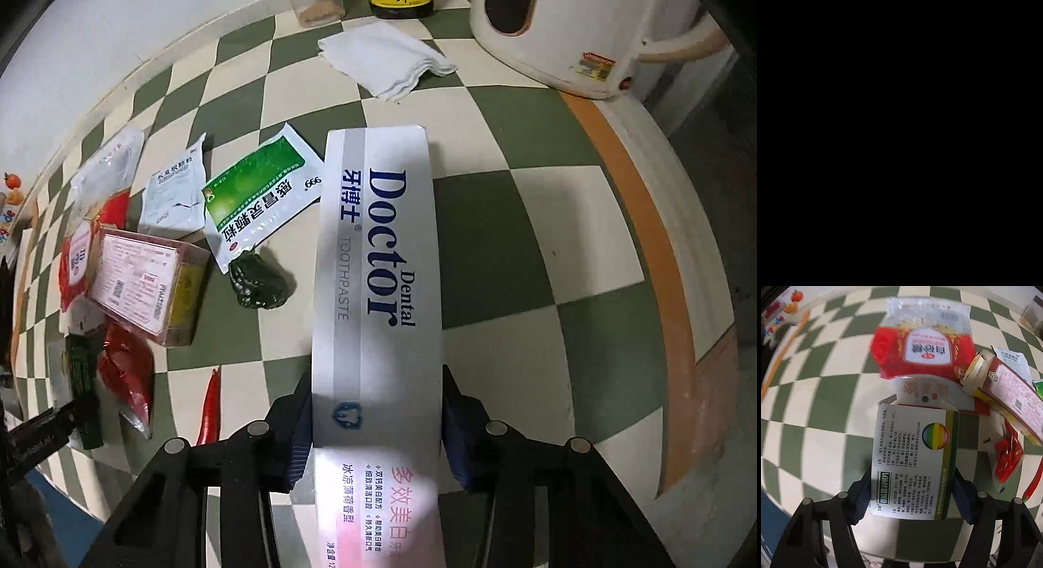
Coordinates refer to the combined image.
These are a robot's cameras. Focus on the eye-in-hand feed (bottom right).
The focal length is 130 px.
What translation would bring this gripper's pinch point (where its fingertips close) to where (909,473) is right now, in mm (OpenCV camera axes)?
(-5, -9, -42)

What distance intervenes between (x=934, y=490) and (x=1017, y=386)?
16.1cm

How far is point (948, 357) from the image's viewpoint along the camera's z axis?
0.143m

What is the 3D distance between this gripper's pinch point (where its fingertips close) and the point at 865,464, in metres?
0.049

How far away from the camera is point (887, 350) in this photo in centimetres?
15.6

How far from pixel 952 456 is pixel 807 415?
0.190m

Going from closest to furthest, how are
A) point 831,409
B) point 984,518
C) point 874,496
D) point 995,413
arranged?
point 984,518 → point 874,496 → point 995,413 → point 831,409

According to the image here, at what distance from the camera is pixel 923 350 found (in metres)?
0.149

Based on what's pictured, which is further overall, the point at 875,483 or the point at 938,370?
the point at 938,370

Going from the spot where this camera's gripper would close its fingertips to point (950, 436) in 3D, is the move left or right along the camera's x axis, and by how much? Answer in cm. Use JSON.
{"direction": "right", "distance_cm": 2.5}

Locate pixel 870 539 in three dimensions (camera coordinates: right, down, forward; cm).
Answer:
(-4.3, 14.1, 11.9)

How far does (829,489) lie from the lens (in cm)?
13.5

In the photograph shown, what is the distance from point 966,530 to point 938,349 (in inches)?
9.01

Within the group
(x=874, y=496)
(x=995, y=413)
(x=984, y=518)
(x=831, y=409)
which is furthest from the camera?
(x=831, y=409)

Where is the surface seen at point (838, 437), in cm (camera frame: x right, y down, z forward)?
(-7.5, 1.2, 14.4)

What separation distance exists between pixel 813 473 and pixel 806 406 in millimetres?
97

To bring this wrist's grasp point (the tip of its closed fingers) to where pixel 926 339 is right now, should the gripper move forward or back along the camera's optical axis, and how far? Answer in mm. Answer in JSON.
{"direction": "forward", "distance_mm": 23}

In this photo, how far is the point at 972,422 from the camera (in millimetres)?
128

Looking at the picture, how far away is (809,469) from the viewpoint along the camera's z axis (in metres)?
0.143

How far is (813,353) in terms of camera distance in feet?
0.594

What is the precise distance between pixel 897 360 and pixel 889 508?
0.516ft

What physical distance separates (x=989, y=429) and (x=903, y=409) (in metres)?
0.101

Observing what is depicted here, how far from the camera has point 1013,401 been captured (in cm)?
11.3

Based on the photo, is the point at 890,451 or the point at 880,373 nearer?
the point at 890,451

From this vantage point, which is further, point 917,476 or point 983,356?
point 983,356

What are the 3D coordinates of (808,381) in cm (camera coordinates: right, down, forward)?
(-15.2, -7.5, 16.8)

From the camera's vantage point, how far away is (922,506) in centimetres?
8.3
